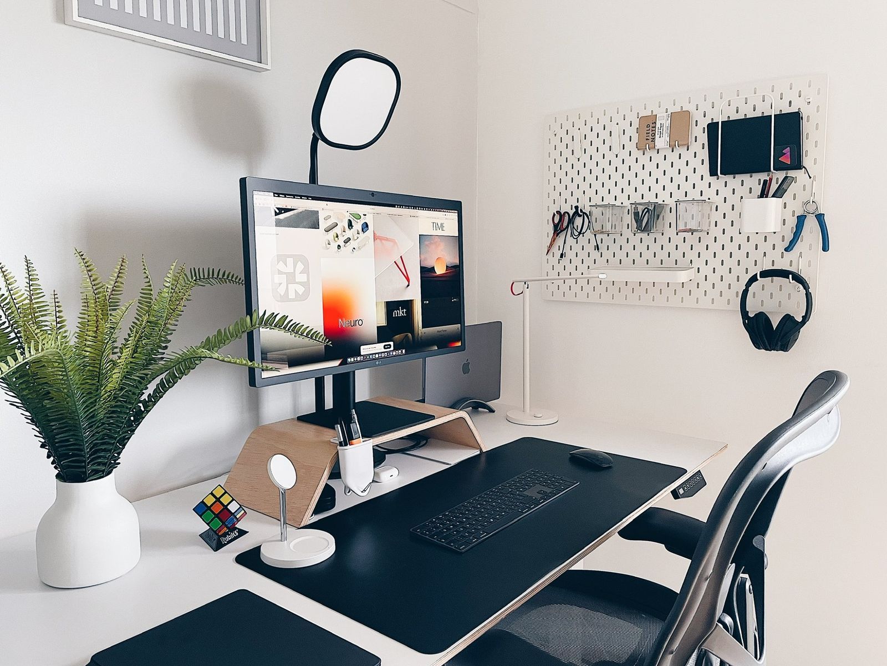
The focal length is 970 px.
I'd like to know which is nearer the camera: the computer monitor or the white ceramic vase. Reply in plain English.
Comparing the computer monitor and the white ceramic vase, the smaller distance from the camera belongs to the white ceramic vase.
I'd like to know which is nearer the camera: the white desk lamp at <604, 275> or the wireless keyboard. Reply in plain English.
Comparing the white desk lamp at <604, 275> and the wireless keyboard, the smaller distance from the camera belongs to the wireless keyboard.
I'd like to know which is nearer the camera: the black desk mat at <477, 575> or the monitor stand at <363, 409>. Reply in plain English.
Comparing the black desk mat at <477, 575> and the monitor stand at <363, 409>, the smaller distance from the camera belongs to the black desk mat.
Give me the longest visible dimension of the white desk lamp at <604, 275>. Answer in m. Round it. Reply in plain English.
Measured along its longest side, the white desk lamp at <604, 275> is about 0.6 m.
